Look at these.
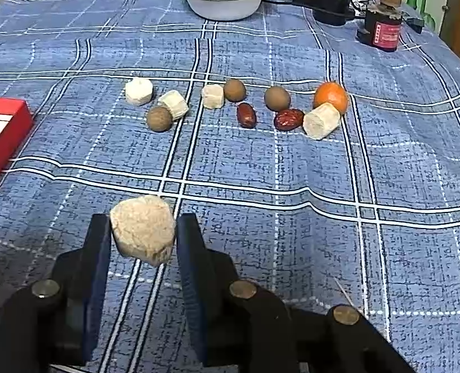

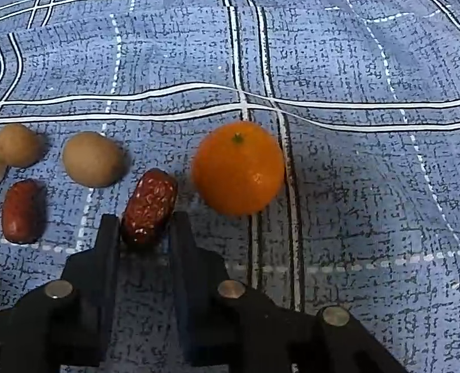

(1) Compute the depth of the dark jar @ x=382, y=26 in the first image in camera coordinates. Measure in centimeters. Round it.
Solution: 38 centimetres
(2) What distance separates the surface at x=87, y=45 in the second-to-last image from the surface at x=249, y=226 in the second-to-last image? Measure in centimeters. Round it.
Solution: 31 centimetres
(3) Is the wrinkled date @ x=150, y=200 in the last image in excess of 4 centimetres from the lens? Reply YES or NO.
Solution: YES
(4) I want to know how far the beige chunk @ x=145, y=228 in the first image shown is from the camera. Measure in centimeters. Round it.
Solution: 11 centimetres
